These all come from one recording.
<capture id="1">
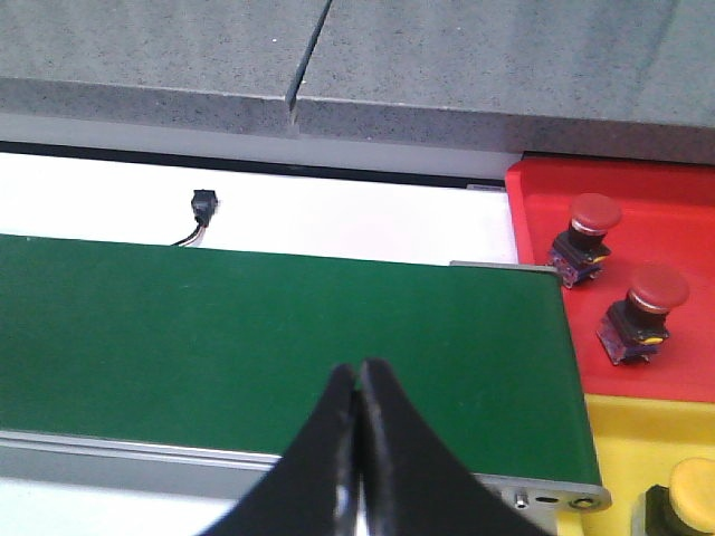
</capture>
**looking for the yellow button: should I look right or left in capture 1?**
right

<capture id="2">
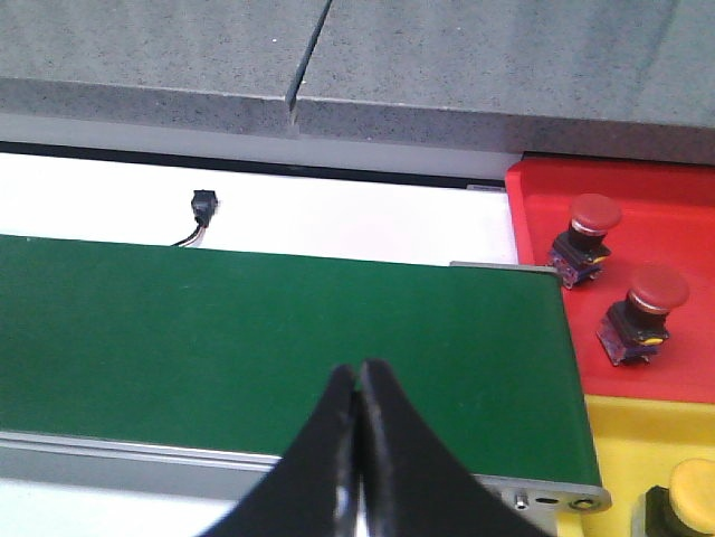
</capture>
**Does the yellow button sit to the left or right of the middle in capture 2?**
right

